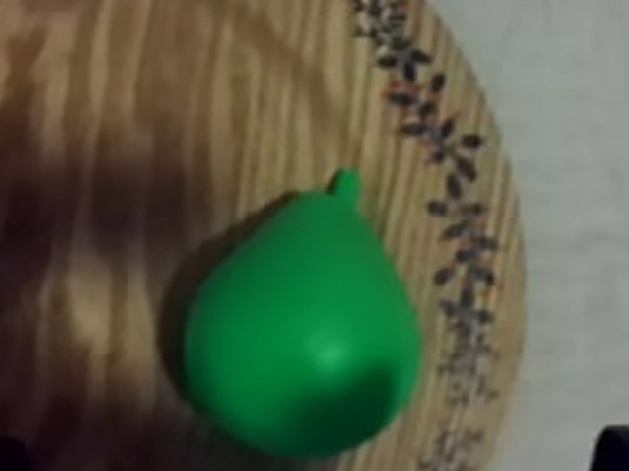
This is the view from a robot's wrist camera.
> Kindly provide the distance between the point at (517,229) and the pear seen at (301,331).
A. 19 cm B. 4 cm C. 7 cm D. 11 cm
D.
> From where this photo was taken, how far away is the point at (408,154)?
A. 78 cm B. 49 cm C. 30 cm
C.
> For my depth test, please say which of the pear seen at (301,331) and the point at (65,158) is the farther object.
A. the point at (65,158) B. the pear seen at (301,331)
A.
> depth from camera for the point at (517,229)
A. 31 cm B. 15 cm
A.
> Distance of the point at (408,22) from the lens?
A. 31 cm B. 21 cm
A.
